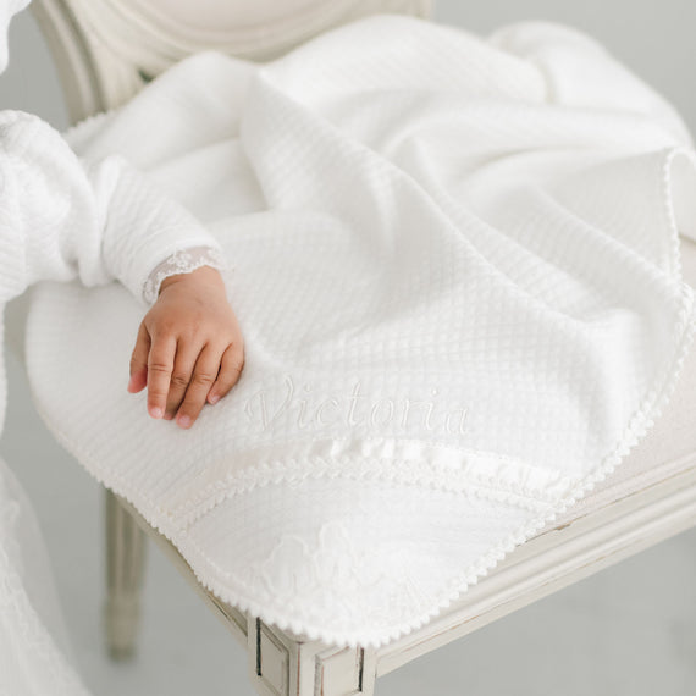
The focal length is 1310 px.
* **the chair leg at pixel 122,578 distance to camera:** 116.5 cm
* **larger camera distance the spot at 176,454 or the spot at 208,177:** the spot at 208,177
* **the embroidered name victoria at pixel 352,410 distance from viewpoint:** 74.4 cm
